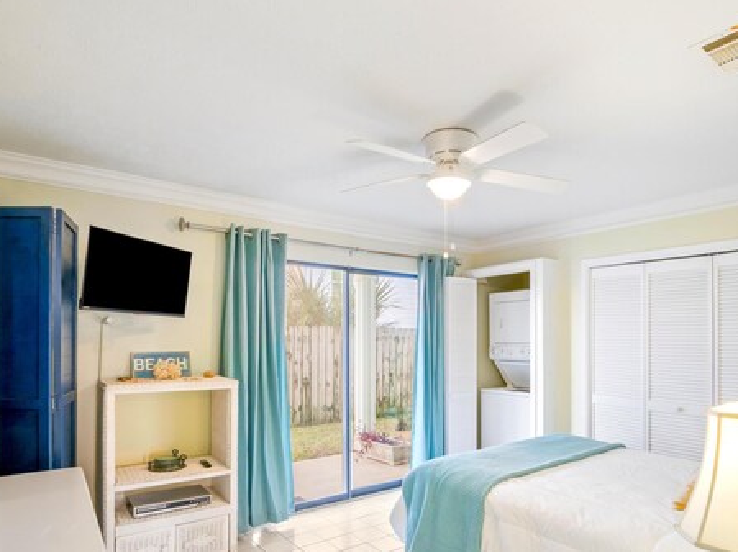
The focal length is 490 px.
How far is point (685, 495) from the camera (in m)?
2.230
